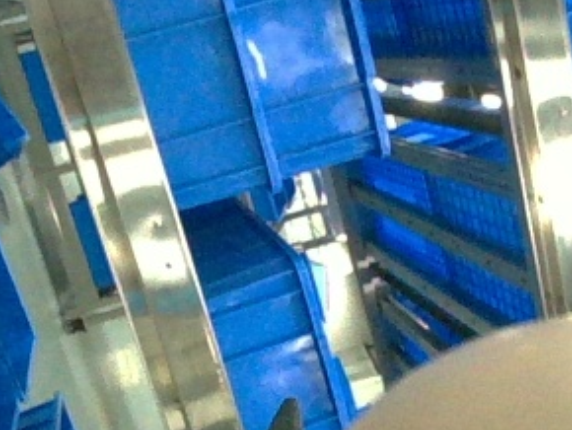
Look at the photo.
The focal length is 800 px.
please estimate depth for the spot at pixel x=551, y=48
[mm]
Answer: Maybe 1051 mm.
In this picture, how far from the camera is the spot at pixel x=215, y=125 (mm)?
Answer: Estimated at 1065 mm.
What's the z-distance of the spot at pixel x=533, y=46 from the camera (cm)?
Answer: The depth is 104.9 cm.
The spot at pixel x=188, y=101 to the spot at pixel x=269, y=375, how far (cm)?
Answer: That's roughly 41.4 cm.
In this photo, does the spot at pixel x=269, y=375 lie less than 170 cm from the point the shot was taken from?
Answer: Yes.
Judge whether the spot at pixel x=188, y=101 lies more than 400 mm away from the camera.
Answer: Yes.
